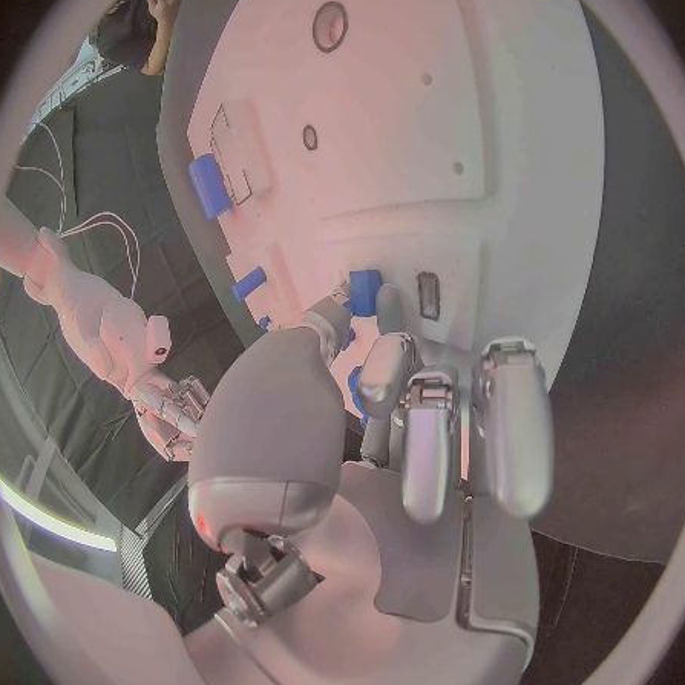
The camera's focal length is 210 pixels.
I'm trying to figure out if the spot at pixel (201, 290) or the spot at pixel (265, 245) is closer to the camera. Which?
Answer: The spot at pixel (265, 245).
If you stretched a string from the spot at pixel (316, 131) straight to the spot at pixel (488, 316), how long would it be, in cm?
Answer: 12.3 cm.
The spot at pixel (488, 316) is it farther from camera than the spot at pixel (423, 135)? Answer yes or no.
Answer: Yes.
Tell me the distance from the viewpoint to the spot at pixel (245, 268). Report lengths in cm.
Answer: 25.5 cm.
How far from the camera would you say the spot at pixel (316, 131) is, in cm?
Answer: 9.4 cm.
